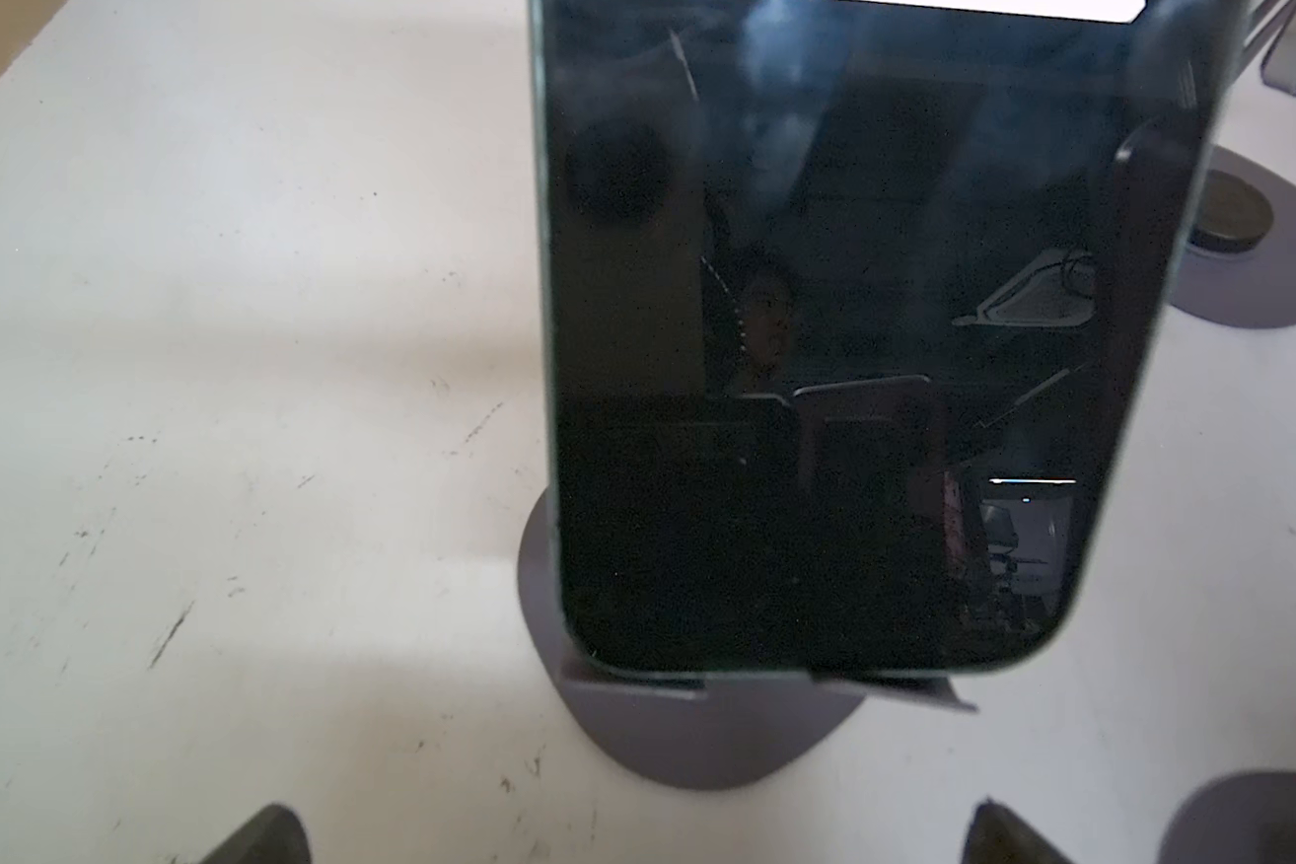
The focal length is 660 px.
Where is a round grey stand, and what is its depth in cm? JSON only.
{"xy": [1274, 284], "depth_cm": 20.4}
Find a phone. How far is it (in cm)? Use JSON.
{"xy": [880, 91], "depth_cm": 6.6}
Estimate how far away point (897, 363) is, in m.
0.07
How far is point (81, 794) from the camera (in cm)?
13.2
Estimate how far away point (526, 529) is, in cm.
16.0
